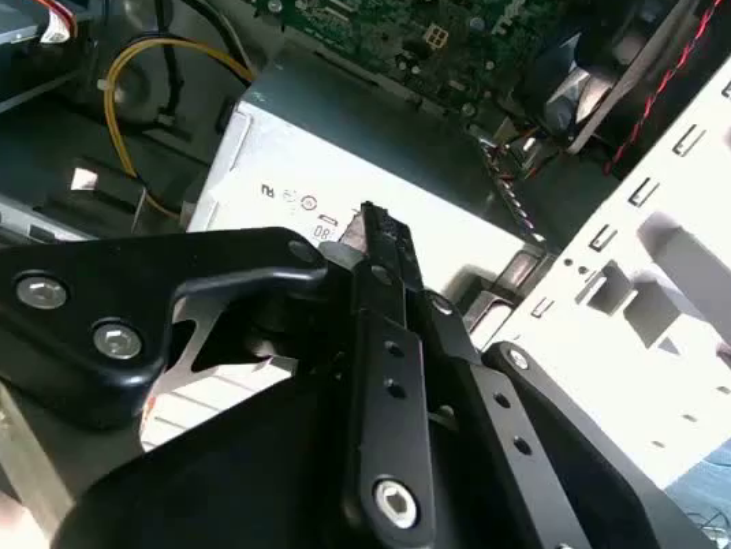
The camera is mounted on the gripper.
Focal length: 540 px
camera range to the power supply seen at [313, 155] ... 209 millimeters
distance camera to point [623, 150] ... 205 millimeters
point [396, 362] distance from the power supply seen at [313, 155] ... 134 millimeters
point [355, 58] observed depth ... 325 millimeters
point [252, 301] distance from viewpoint ... 108 millimeters
